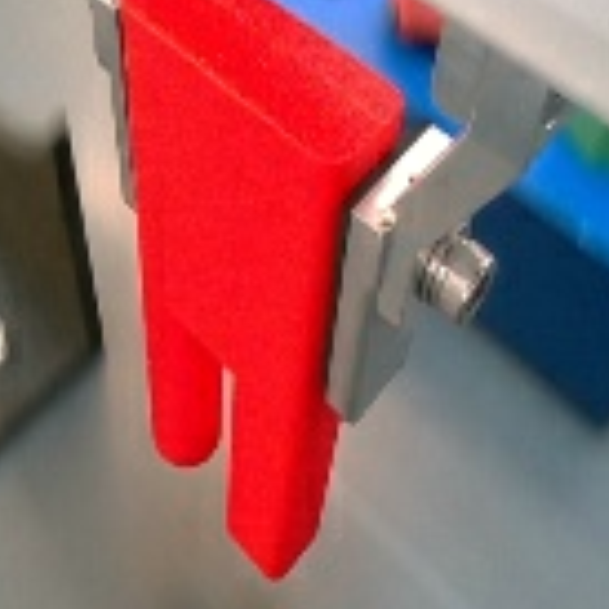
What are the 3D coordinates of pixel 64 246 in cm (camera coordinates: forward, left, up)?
(22.2, 7.9, 1.4)

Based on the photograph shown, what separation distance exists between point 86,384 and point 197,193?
0.13m

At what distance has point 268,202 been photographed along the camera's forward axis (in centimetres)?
11.9

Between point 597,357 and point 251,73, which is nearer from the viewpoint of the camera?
point 251,73

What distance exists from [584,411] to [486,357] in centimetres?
3.6

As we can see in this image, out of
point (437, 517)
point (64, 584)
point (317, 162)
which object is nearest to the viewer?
point (317, 162)

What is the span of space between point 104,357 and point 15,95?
14.3 cm

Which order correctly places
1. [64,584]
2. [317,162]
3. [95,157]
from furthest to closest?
[95,157]
[64,584]
[317,162]

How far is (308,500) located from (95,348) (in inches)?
4.61

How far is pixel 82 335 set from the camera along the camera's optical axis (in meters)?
0.24

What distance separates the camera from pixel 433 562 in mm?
217

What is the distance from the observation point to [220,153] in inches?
4.85

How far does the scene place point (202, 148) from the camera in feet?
0.41

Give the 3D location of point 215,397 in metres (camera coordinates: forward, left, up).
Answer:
(0.180, 0.023, -0.018)

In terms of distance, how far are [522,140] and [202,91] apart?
0.172ft

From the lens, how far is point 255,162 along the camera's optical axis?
0.12 m

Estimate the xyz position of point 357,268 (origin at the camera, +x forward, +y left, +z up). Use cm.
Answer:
(11.5, -0.8, 0.4)

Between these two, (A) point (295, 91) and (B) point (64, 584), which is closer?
(A) point (295, 91)

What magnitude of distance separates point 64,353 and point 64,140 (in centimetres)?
6.6

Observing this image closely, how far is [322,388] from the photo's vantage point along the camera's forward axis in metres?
0.14

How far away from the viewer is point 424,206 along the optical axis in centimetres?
10.9

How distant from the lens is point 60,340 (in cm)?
24.6
